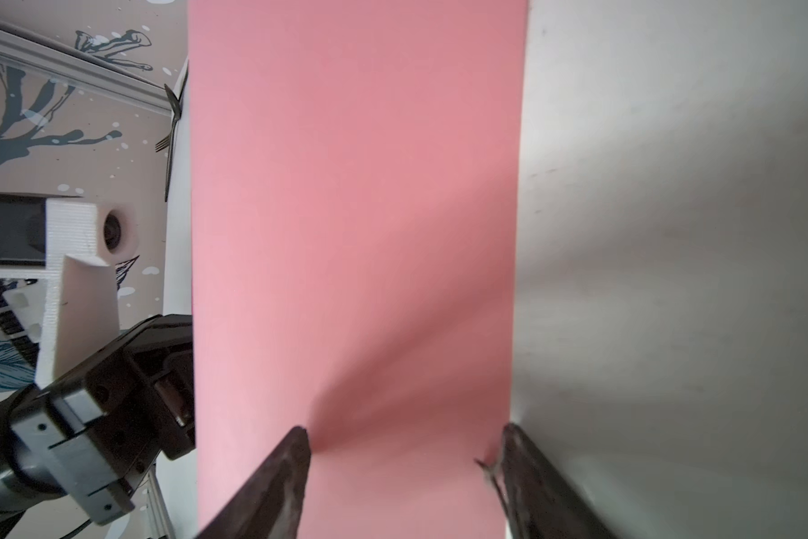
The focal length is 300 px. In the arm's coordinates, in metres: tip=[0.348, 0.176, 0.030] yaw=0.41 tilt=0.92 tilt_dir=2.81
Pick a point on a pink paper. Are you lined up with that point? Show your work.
Pink paper: at (356, 102)
Spot straight below the gripper: (426, 439)
Error right in the image ≈ -0.005 m
Error up in the image ≈ 0.096 m
Image right, in the arm's axes = (cos(yaw), sin(yaw)) = (cos(0.41), sin(0.41)) = (0.917, 0.399)
Image up, in the arm's axes = (-sin(yaw), cos(yaw)) = (-0.399, 0.917)
Move = error right × image right + error up × image up = -0.005 × (0.917, 0.399) + 0.096 × (-0.399, 0.917) = (-0.043, 0.086) m
New position = tip + move = (0.348, 0.176) + (-0.043, 0.086) = (0.305, 0.262) m
Length of the move = √((-0.043)² + 0.086²) = 0.096 m
Lined up (within 0.02 m)? 0.096 ≥ 0.02, so no
